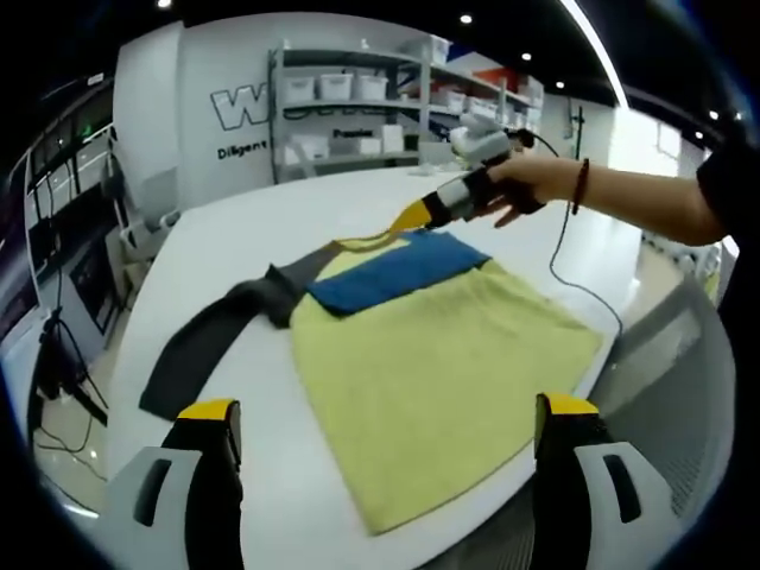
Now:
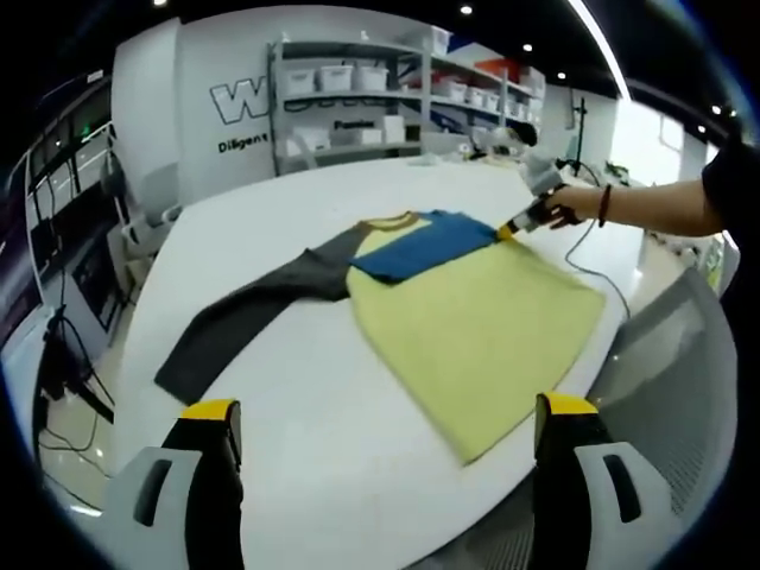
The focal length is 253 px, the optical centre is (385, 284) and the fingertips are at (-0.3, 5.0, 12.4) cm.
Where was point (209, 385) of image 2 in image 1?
[196, 394]
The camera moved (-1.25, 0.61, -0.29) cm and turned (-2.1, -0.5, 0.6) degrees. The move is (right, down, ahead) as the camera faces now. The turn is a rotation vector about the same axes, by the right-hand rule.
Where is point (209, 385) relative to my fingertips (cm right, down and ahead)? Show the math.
Same point in image 1: (196, 394)
Lens distortion: too large to triangulate
Estimated depth ≈ 20.6 cm
Right of the camera ≈ -18.9 cm
Down from the camera ≈ 10.8 cm
Offset = (right, down, depth) − fingertips = (-18.9, 10.8, 20.6) − (-0.3, 5.0, 12.4) = (-18.6, 5.8, 8.2) cm
If I closed now, would that point be between the fingertips? no
